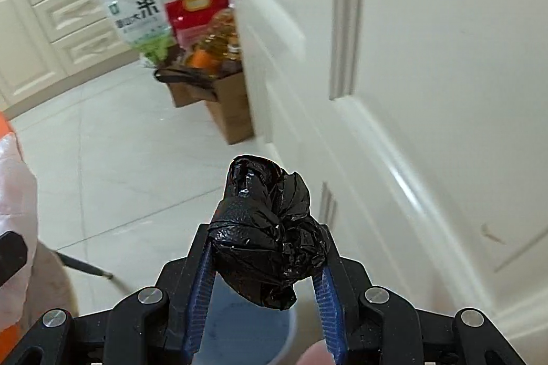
the black plastic bag at pixel [268, 242], width
Roughly is fine. Tell me briefly. -> 0.04 m
Let me know the depth of the black plastic bag at pixel [268, 242]. Roughly is fine. Tell me briefly. -> Close to 0.10 m.
